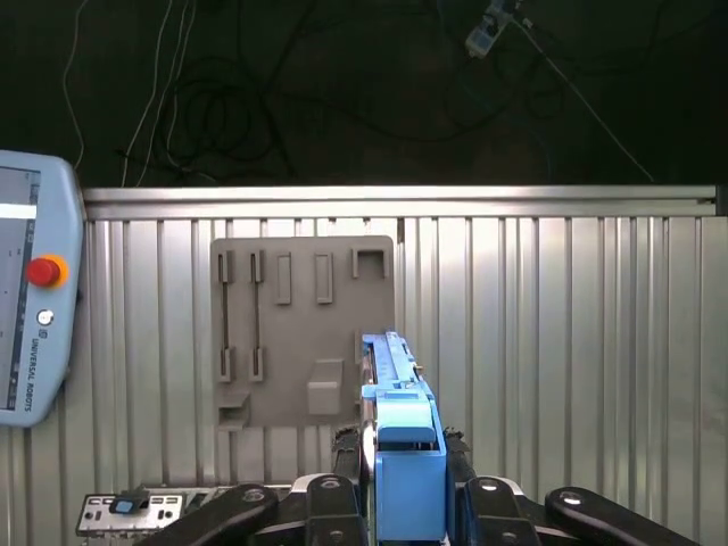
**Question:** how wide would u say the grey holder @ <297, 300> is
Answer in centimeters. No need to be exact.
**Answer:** 19 centimeters

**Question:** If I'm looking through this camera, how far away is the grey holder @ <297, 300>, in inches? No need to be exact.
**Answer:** 20 inches

